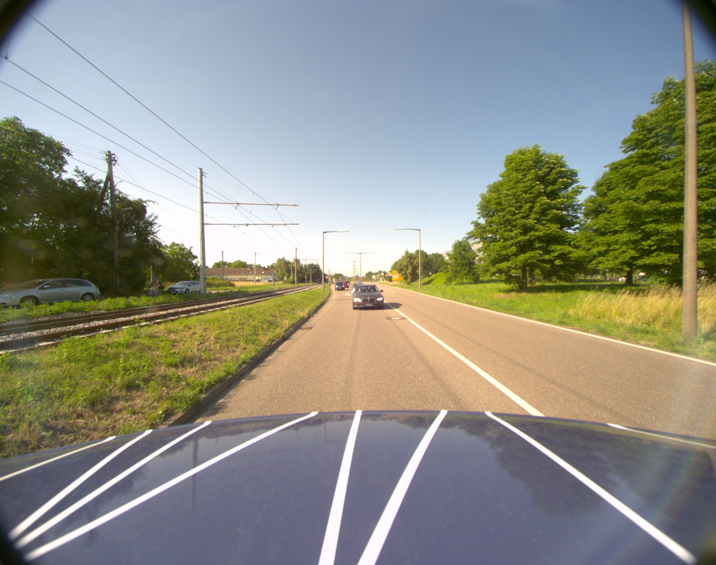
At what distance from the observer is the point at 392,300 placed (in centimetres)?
2203

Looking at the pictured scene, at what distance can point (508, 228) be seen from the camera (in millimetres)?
17701

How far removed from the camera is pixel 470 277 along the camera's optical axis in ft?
161

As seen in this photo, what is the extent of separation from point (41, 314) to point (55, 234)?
12501 millimetres

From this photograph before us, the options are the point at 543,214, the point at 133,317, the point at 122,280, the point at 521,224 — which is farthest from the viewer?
the point at 122,280

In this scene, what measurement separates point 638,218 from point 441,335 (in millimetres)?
12751

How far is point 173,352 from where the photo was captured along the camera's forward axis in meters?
4.63

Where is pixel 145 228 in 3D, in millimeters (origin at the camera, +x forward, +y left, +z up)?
(22503, 19095, 5121)

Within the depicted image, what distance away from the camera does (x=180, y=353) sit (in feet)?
14.6

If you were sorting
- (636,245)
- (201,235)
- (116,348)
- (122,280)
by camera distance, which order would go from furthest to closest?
(122,280) > (201,235) > (636,245) > (116,348)

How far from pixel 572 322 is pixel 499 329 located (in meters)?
2.96

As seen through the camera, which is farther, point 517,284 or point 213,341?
point 517,284

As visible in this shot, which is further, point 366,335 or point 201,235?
point 201,235

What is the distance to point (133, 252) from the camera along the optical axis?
21.6 m

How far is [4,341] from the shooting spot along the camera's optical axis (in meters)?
6.26

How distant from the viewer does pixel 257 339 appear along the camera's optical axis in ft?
22.0

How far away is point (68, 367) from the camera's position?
3.41m

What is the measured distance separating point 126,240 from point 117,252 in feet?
3.89

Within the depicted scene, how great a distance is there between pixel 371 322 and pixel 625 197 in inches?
535

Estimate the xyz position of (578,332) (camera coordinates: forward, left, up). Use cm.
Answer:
(766, -667, -143)

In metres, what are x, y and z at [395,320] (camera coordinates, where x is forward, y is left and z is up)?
(10.76, -1.53, -1.52)

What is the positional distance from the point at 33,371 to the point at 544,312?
14208 millimetres

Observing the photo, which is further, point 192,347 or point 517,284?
point 517,284
